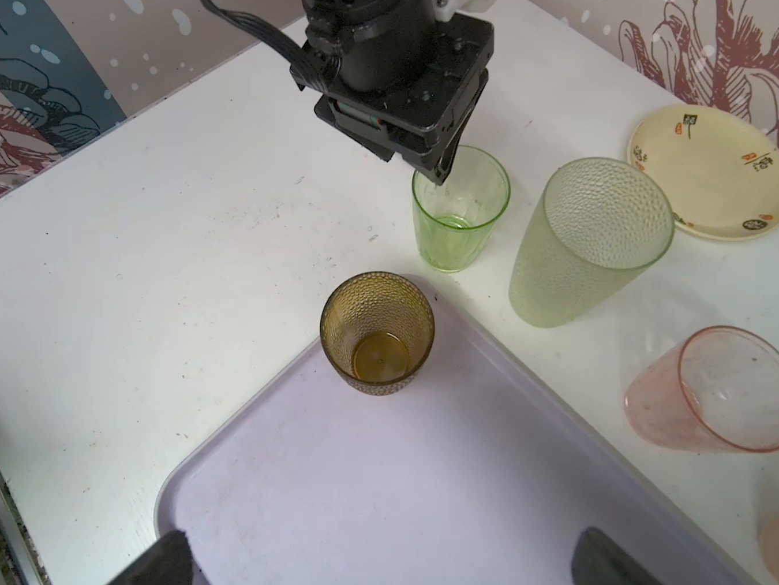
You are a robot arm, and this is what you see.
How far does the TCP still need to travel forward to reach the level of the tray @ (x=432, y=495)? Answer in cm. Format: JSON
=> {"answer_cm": 14.2}
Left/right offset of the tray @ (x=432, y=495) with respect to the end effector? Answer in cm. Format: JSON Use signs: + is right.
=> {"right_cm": 3.5}
